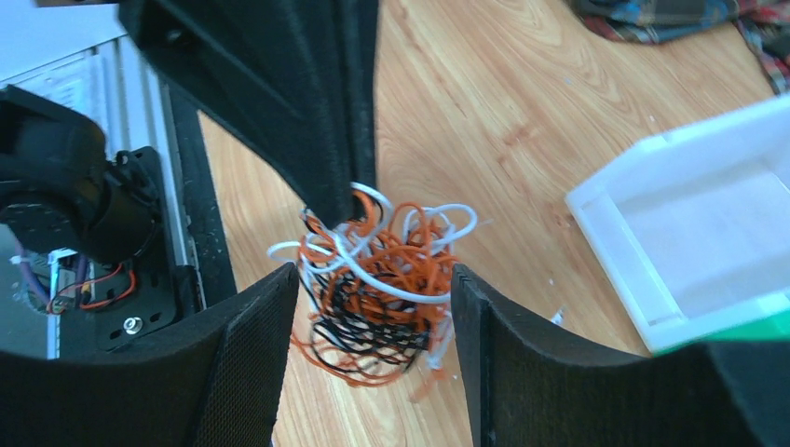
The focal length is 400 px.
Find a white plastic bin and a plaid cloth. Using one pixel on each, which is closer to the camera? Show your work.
White plastic bin: pixel (681, 209), depth: about 31.3 cm
Plaid cloth: pixel (637, 20), depth: about 38.3 cm
Compare the depths: 31.3 < 38.3
Closer to the camera: white plastic bin
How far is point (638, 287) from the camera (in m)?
0.26
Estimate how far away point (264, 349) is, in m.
0.11
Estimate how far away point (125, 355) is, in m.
0.06
